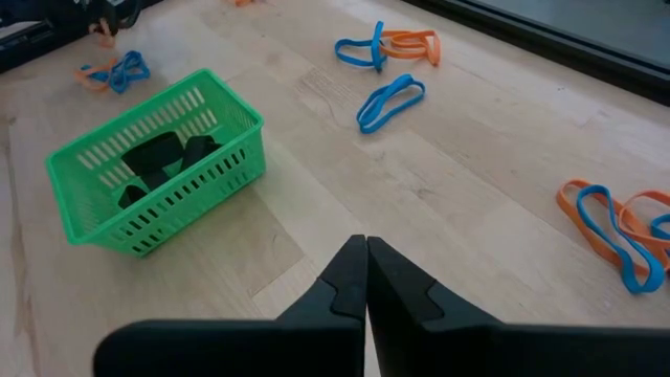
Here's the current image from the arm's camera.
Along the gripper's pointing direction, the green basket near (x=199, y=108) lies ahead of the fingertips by 0.231 meters.
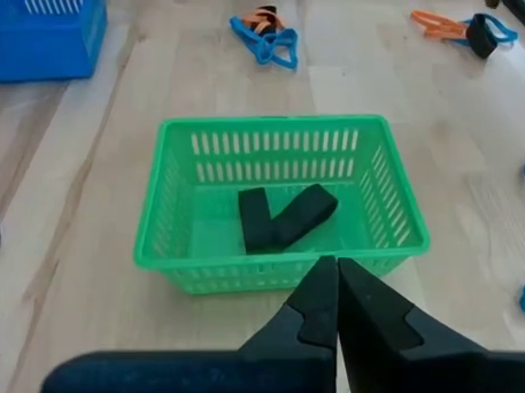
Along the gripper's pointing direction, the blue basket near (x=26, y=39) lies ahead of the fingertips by 0.248 meters.
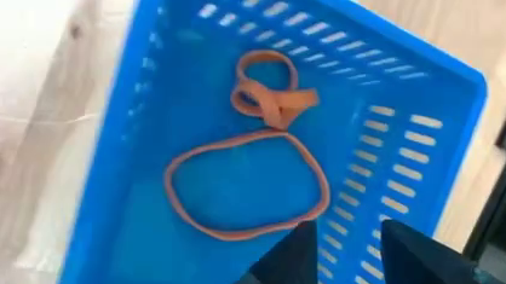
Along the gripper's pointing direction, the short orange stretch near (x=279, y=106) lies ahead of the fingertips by 0.056 meters.
